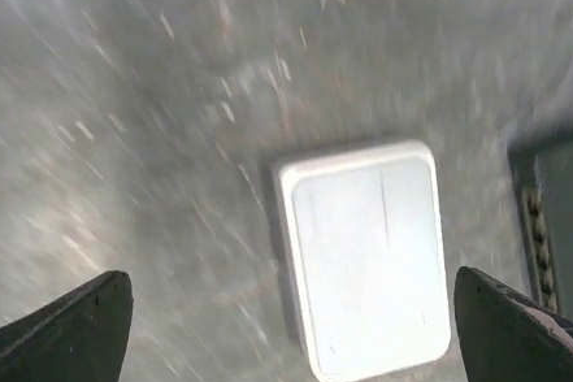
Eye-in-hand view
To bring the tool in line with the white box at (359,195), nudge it right.
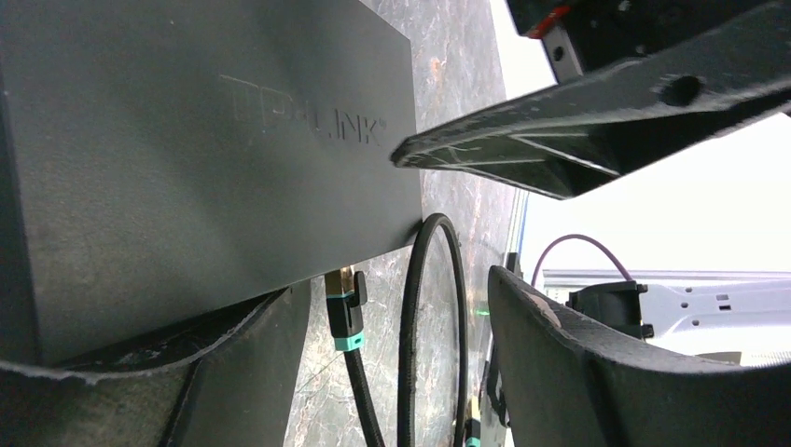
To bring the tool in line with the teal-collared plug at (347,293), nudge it left.
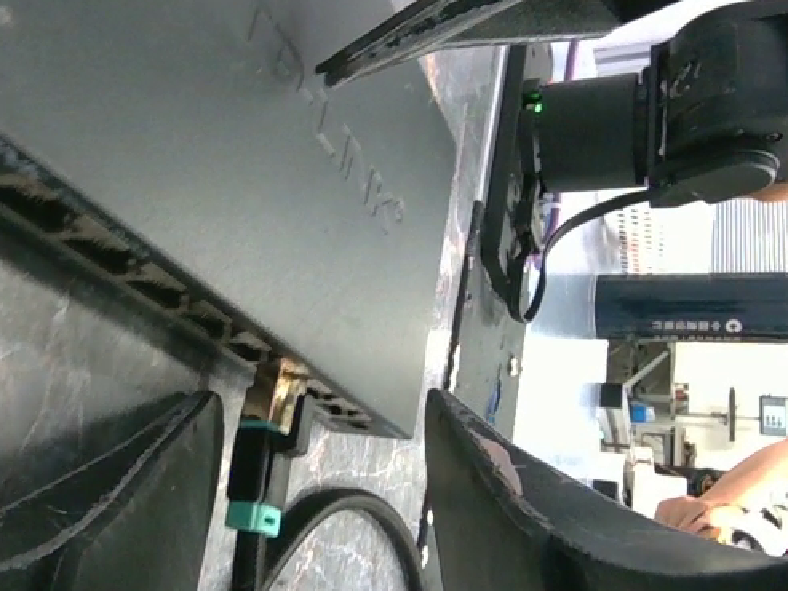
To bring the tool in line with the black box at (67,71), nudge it left.
